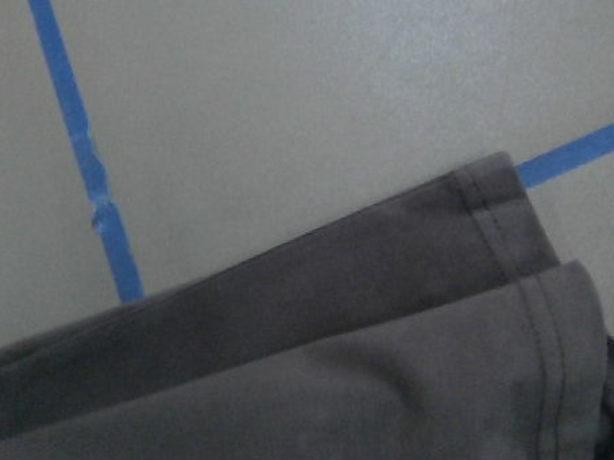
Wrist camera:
Report the depth value at the spot at pixel <97, 385>. Report lengths in cm. A rough figure will do.
Answer: 23
How far does the camera sit from the spot at pixel <506, 197>, in cm? A rough figure will do.
Answer: 23
how far the spot at pixel <130, 319> from the spot at pixel <506, 197>
Report lengths in cm. A rough figure will do.
Answer: 15
From the spot at pixel <443, 240>, how far is the spot at pixel <270, 108>, in cm? A rough figure will do.
Answer: 9
Tell me how far it is between the spot at pixel <97, 385> and the spot at pixel <338, 205>. Report lengths in cm. A rough figure will do.
Answer: 11
Quick one: depth of the spot at pixel <130, 319>, in cm? A rough figure will do.
Answer: 24
How far does the camera sit from the spot at pixel <443, 240>, in cm? A rough figure will do.
Answer: 23
